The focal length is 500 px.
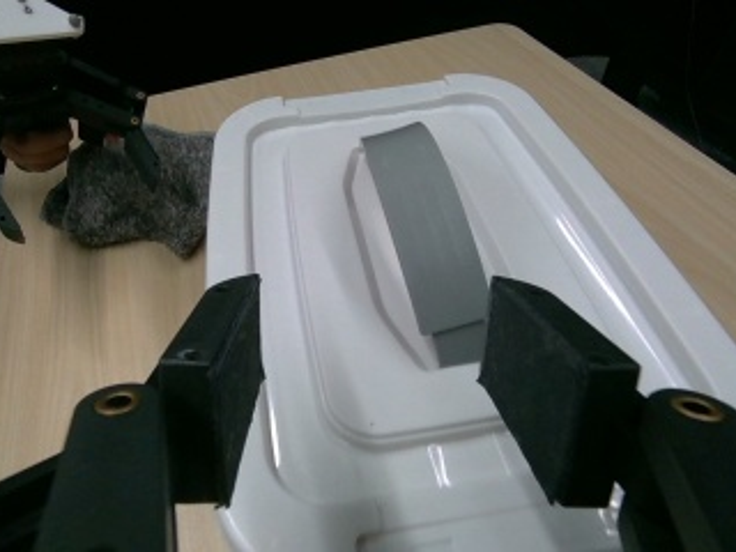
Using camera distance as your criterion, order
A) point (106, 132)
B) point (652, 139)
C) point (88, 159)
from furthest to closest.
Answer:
point (652, 139) → point (88, 159) → point (106, 132)

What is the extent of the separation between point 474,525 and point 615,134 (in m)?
0.45

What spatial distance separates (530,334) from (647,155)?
451 millimetres

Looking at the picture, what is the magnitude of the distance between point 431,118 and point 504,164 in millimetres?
52

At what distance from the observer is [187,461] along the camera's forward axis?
2.79 inches

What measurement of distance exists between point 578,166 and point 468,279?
0.11 metres

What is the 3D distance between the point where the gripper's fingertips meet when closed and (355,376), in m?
0.05

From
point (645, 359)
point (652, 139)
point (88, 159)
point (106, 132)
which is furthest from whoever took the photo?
point (652, 139)

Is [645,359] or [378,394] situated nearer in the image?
[378,394]

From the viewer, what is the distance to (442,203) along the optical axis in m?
0.17

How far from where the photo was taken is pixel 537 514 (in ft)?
0.44

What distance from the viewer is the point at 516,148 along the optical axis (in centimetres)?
25.8

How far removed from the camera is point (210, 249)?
198mm

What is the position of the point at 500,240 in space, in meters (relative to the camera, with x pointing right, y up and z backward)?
(0.055, 0.015, -0.218)

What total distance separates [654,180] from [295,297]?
14.86 inches

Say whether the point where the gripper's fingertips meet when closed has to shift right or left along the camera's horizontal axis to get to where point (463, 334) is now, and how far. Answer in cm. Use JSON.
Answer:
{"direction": "right", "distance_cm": 3.1}

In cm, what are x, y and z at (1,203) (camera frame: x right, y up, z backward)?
(-22.2, 4.4, -28.2)

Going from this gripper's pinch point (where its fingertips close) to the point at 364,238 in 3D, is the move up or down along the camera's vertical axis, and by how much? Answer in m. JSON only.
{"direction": "up", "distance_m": 0.022}

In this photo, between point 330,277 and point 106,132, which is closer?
point 330,277

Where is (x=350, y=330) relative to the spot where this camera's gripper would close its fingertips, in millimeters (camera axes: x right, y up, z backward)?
(-5, -12, -59)

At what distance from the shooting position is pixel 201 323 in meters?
0.08

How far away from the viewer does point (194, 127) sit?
0.49 m

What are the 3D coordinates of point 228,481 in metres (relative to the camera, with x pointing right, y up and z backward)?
(-0.021, -0.031, -0.074)

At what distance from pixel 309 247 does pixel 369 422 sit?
0.08m

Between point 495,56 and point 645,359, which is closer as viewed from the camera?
point 645,359

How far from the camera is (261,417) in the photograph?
14.9 cm

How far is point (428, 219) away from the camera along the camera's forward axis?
6.57 inches
